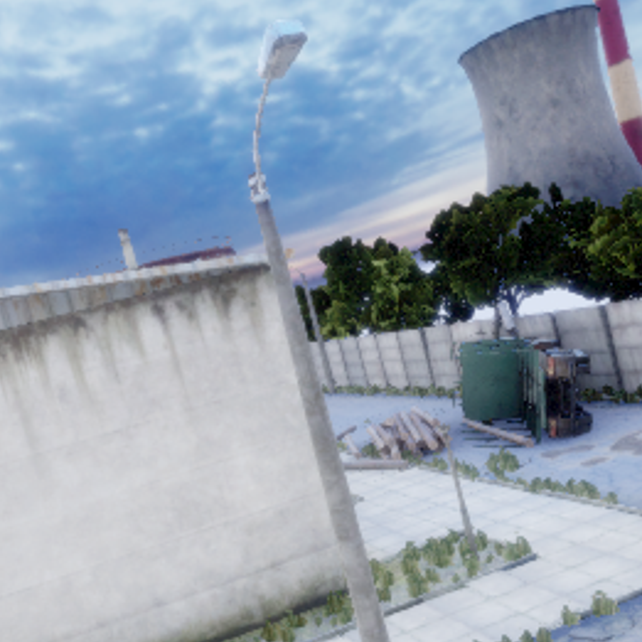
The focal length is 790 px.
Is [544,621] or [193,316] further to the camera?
[193,316]

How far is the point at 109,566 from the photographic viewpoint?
16173 millimetres

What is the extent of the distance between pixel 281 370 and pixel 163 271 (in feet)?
11.7

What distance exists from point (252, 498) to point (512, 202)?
2957 cm

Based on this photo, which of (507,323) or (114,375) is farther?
(507,323)

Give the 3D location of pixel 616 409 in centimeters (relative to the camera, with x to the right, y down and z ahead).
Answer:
(1080, 356, 3134)

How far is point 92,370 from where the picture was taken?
645 inches

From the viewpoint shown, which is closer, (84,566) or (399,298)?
(84,566)

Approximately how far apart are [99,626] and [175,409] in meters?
5.00

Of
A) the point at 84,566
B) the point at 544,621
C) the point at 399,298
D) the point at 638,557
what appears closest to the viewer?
the point at 544,621

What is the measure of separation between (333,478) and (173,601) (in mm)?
6684

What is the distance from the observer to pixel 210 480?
677 inches

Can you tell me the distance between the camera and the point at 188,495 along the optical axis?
1698 centimetres

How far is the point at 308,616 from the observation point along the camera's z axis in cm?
1750

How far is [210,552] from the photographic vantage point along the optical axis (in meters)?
17.1

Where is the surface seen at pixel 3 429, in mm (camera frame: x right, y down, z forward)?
(-6698, 2302, 15577)

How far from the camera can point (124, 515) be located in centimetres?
1640

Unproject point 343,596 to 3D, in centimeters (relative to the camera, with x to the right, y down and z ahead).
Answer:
(43, 656, 1820)

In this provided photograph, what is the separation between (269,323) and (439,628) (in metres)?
7.41

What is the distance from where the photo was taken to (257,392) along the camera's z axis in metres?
17.8

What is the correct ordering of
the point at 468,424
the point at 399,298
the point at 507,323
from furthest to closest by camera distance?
the point at 399,298 > the point at 507,323 > the point at 468,424

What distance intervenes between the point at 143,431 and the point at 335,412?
32.2 metres

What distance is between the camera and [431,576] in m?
17.8
